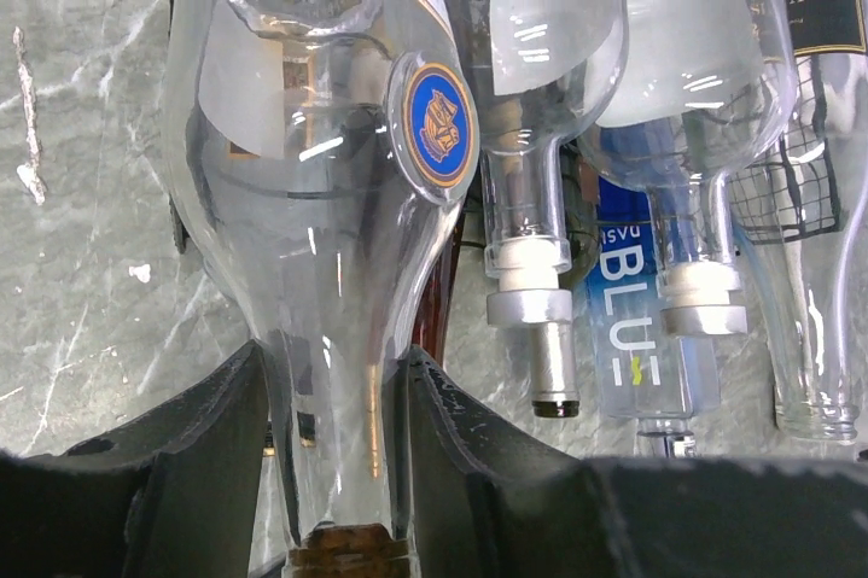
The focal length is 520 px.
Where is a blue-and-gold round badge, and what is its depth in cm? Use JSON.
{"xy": [438, 111], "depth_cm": 10.9}
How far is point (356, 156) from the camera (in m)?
0.105
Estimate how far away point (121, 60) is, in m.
0.315
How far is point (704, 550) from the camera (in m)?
0.030
